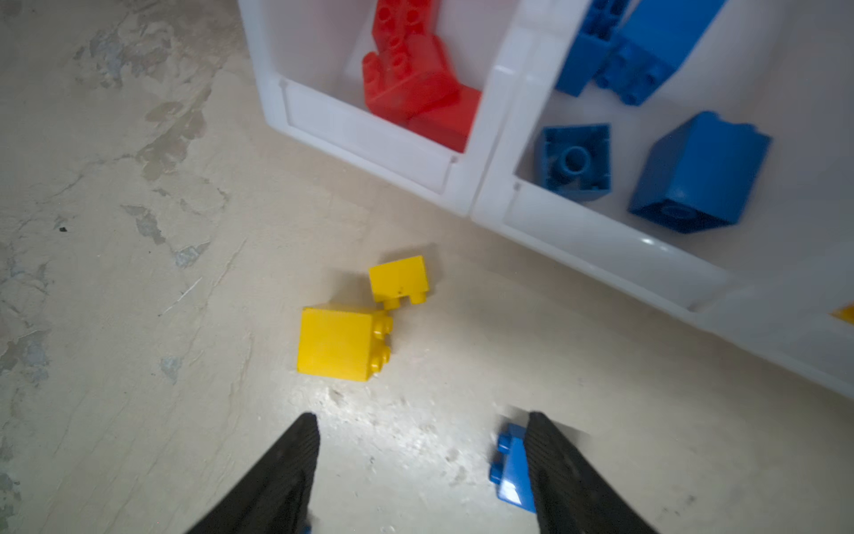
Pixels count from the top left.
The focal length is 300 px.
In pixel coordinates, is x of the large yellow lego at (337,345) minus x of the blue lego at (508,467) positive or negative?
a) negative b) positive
a
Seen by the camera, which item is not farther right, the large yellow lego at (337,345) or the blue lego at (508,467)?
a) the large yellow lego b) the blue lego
a
